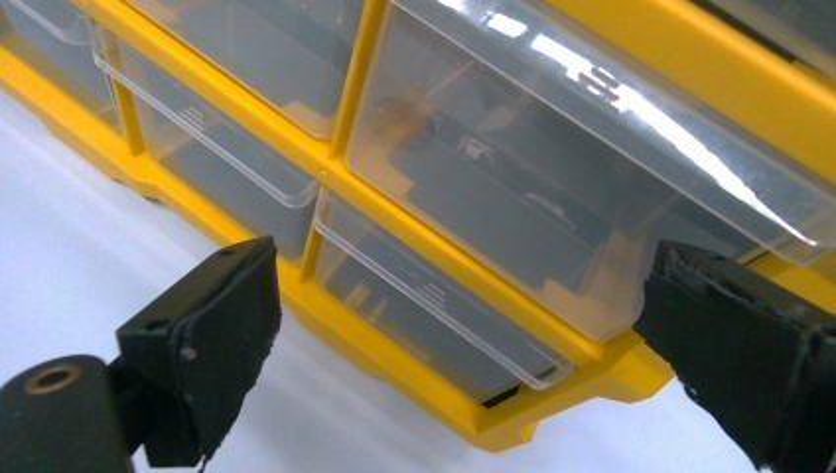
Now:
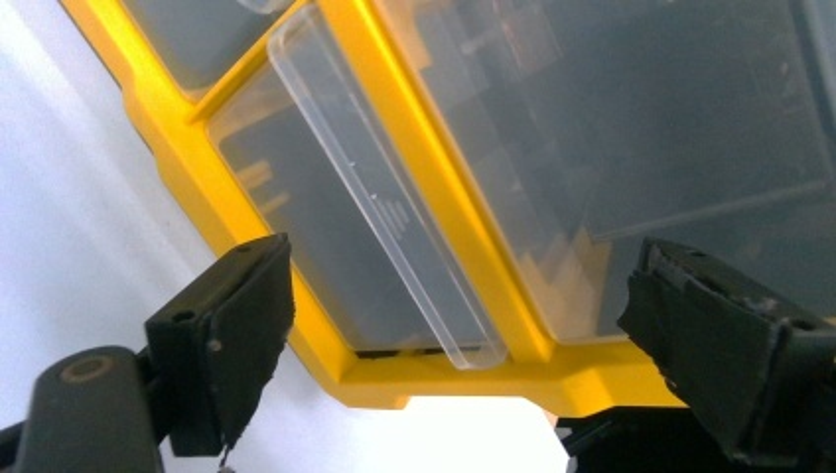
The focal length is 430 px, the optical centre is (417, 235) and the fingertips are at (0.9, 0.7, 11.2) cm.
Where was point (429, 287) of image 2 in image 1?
[485, 335]
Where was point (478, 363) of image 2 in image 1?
[552, 380]
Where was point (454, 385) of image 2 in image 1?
[547, 403]
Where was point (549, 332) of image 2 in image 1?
[587, 336]
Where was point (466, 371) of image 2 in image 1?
[548, 389]
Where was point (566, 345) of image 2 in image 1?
[606, 341]
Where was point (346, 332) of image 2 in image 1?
[467, 390]
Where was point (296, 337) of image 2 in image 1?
[430, 407]
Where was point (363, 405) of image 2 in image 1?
[502, 447]
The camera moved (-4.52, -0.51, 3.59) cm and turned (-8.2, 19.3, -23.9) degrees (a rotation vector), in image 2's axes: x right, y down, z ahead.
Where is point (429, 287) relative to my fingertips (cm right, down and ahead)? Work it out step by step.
In image 1: (485, 335)
Lens distortion: small
With the camera's turn undone = (485, 335) rotated by (8.2, -19.3, 23.9) degrees = (309, 263)
Disparity in x = 309 - 429 = -120 px
Pixels from centre = 309 - 417 = -108 px
Depth = (focal length · move right - pixels from centre · move ahead) / disparity = (430 · (-4.52) - (-108) · 3.59) / (-120) = (-1943.6 - (-387.72)) / (-120) = -1555.88 / (-120) = 13.0 cm
Right of the camera = (x - centre x) · depth / focal length = (429 - 417) · 13.0 / 430 = 0.4 cm
Down from the camera = (y - centre y) · depth / focal length = (287 - 235) · 13.0 / 430 = 1.6 cm
Offset = (right, down, depth) - fingertips = (0.4, 1.6, 13.0) - (0.9, 0.7, 11.2) = (-0.5, 0.9, 1.8) cm
Would closing now pinch that exact spot? maybe
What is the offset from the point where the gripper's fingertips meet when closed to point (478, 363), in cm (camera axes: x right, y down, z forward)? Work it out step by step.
In image 1: (552, 380)
Lens distortion: small
With the camera's turn undone = (552, 380) rotated by (8.2, -19.3, 23.9) degrees = (352, 323)
Disparity in x = 352 - 478 = -126 px
Pixels from centre = 352 - 417 = -65 px
Depth = (focal length · move right - pixels from centre · move ahead) / disparity = (430 · (-4.52) - (-65) · 3.59) / (-126) = (-1943.6 - (-233.35)) / (-126) = -1710.25 / (-126) = 13.6 cm
Right of the camera = (x - centre x) · depth / focal length = (478 - 417) · 13.6 / 430 = 1.9 cm
Down from the camera = (y - centre y) · depth / focal length = (363 - 235) · 13.6 / 430 = 4.0 cm
Offset = (right, down, depth) - fingertips = (1.9, 4.0, 13.6) - (0.9, 0.7, 11.2) = (1.0, 3.3, 2.4) cm
Would closing now pinch that exact spot? no
